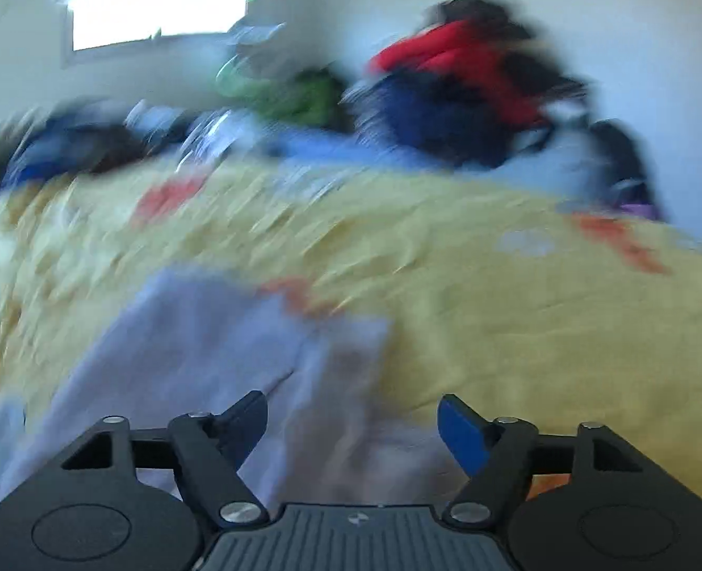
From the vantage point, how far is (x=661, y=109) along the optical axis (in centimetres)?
117.4

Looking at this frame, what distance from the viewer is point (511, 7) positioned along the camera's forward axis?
1146 mm

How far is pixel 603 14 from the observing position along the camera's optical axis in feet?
3.812

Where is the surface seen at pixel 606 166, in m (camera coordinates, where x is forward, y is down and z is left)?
(1.198, -0.462, -0.956)

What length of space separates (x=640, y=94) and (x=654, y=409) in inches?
69.31

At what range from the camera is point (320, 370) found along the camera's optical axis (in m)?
0.207

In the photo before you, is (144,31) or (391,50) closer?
(391,50)

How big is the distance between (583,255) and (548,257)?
0.049 meters

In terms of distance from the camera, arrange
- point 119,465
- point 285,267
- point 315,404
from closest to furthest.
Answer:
point 119,465
point 315,404
point 285,267

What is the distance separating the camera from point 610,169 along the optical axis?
1257mm

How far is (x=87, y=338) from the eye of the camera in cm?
23.0

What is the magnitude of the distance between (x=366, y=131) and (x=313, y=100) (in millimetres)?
852

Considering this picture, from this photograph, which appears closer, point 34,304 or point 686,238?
point 34,304

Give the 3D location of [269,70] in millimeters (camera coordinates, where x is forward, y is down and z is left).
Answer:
(1844, -1159, 438)

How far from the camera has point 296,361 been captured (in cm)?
21.4

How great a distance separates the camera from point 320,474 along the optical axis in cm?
15.2

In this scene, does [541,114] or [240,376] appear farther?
[541,114]

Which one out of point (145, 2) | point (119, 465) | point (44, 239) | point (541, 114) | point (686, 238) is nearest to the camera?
point (119, 465)

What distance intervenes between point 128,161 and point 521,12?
1.835 m

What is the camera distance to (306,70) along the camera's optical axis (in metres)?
2.340

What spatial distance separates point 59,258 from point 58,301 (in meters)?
0.089

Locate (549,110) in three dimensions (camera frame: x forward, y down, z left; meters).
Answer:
(1.241, -0.674, -0.744)

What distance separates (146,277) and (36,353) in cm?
11.6
